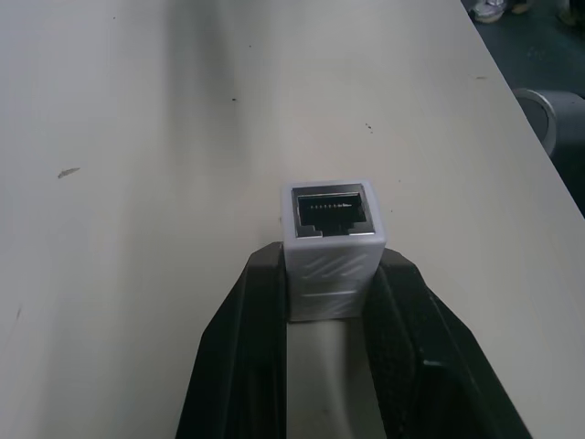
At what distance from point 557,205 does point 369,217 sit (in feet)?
0.268

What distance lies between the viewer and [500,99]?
0.146m

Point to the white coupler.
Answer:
[331,248]

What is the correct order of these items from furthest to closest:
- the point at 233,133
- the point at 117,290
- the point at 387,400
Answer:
the point at 233,133, the point at 117,290, the point at 387,400

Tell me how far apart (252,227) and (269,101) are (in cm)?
5.7

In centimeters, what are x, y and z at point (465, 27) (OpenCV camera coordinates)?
(8.3, -9.3, 17.1)

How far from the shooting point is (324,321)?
0.307 ft

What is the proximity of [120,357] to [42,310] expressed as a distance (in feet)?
0.087

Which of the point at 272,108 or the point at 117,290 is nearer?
the point at 117,290

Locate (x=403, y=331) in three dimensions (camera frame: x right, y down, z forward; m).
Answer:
(0.020, 0.020, 0.064)

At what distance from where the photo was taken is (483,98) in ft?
0.476

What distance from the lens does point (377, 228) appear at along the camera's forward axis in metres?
0.074

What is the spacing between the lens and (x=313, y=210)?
79 mm

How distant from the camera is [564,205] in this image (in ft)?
0.384

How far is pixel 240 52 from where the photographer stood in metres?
0.156

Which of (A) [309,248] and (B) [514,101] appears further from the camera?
(B) [514,101]

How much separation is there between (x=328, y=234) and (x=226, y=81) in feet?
0.324

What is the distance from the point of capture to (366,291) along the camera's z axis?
84 mm
